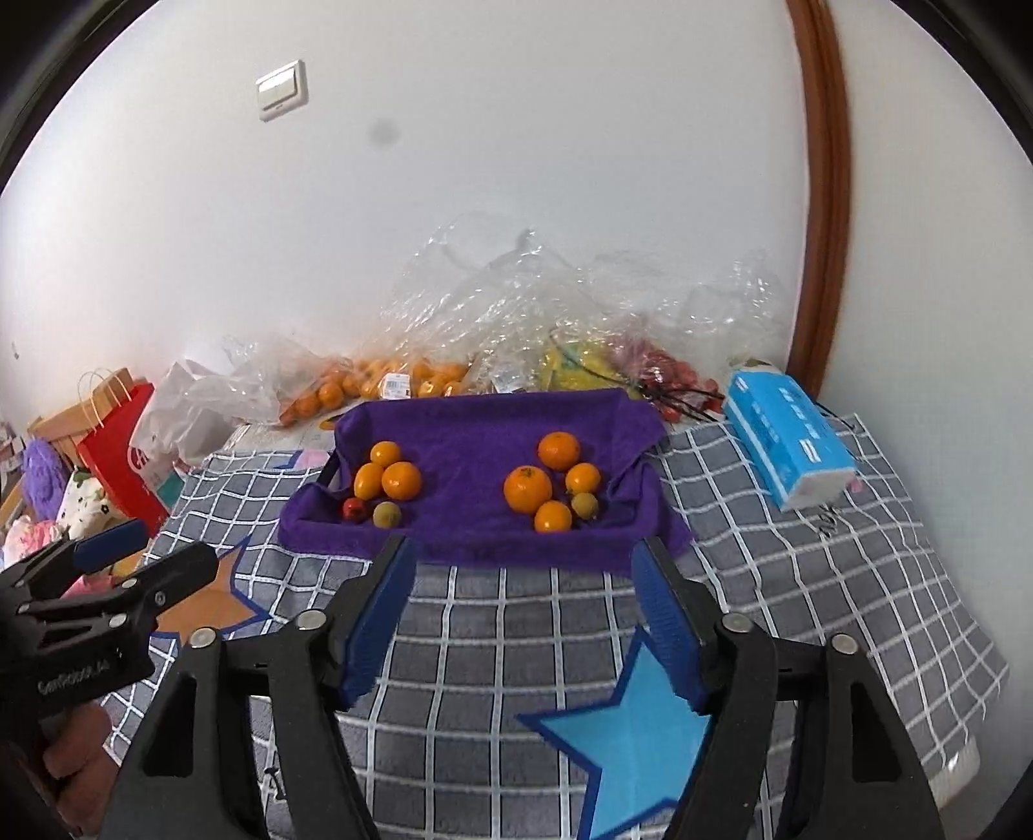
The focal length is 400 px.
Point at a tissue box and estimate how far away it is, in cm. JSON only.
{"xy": [801, 459], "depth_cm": 29.5}
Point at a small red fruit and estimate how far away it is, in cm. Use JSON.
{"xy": [353, 508], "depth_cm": 36.0}
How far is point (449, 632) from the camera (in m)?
0.276
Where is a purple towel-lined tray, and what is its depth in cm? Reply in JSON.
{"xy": [464, 444], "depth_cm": 45.2}
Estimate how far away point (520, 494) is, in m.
0.347
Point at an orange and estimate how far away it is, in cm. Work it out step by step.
Pixel: (529, 488)
Opposite edges: (509, 505), (544, 472)
Size in the image = √((544 − 509)² + (505 − 472)²) = 48 px
Real size ≈ 4.3 cm
Distance from the camera = focal length × real size / size in the image = 400 × 4.3 / 48 = 35.8 cm
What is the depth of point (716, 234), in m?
0.475
